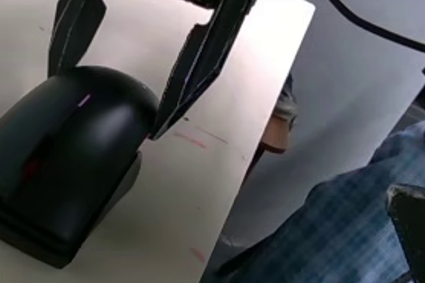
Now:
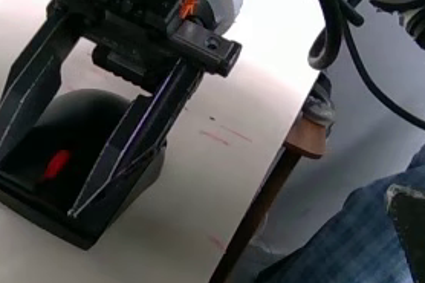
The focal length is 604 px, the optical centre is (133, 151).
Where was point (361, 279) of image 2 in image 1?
[324, 273]
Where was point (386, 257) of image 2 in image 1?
[348, 252]
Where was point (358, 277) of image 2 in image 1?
[321, 272]
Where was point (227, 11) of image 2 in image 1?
moved
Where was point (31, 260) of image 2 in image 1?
out of view
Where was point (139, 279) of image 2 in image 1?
out of view
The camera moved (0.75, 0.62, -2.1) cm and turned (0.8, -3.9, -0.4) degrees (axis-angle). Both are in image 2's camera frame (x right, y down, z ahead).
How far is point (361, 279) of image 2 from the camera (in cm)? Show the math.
In image 1: (324, 273)
Lens distortion: small
Without the rotation = (324, 273) rotated by (-0.8, 3.9, 0.4) degrees = (370, 286)
Disparity in x = 370 - 361 = 9 px, too small to triangulate
Depth ≈ 95.0 cm
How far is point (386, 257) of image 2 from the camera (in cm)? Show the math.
In image 1: (348, 252)
Lens distortion: small
Without the rotation = (348, 252) rotated by (-0.8, 3.9, 0.4) degrees = (395, 265)
Disparity in x = 395 - 386 = 9 px, too small to triangulate
Depth ≈ 93.2 cm
